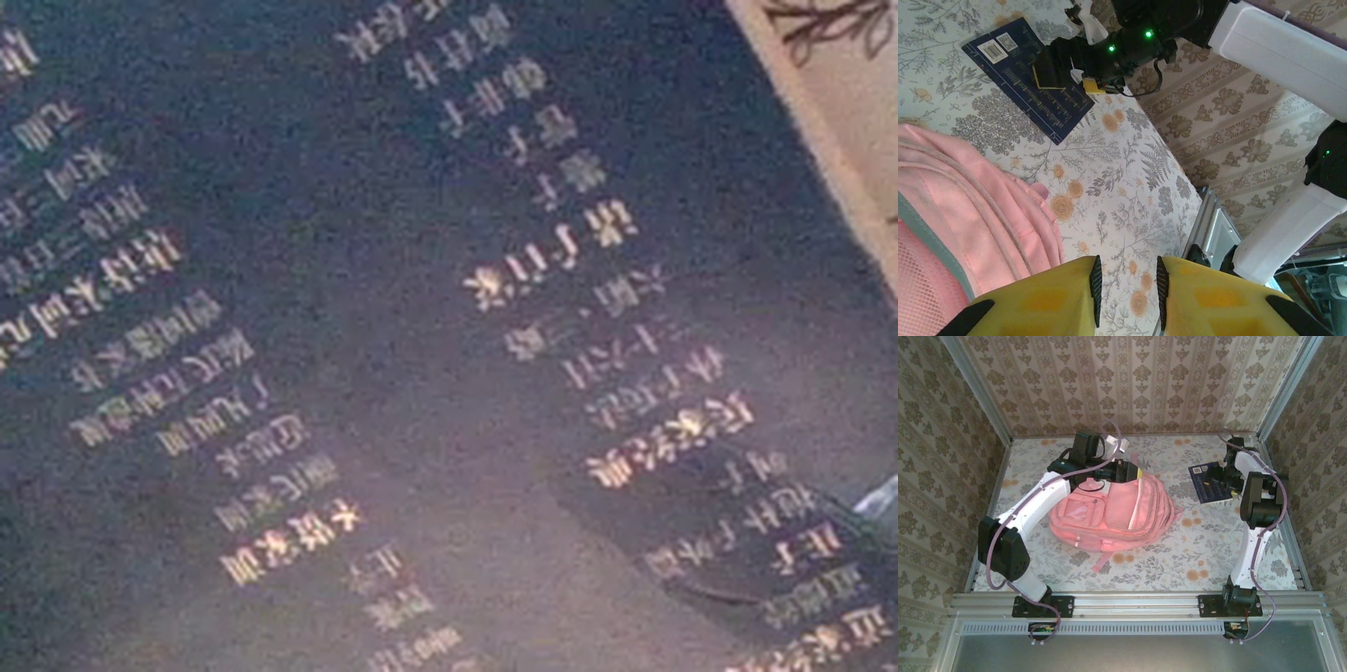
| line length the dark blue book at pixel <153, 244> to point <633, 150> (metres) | 0.031 |
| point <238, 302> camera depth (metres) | 0.087 |
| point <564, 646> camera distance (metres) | 0.092 |
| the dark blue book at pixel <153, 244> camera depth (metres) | 0.086 |
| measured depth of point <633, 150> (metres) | 0.079 |
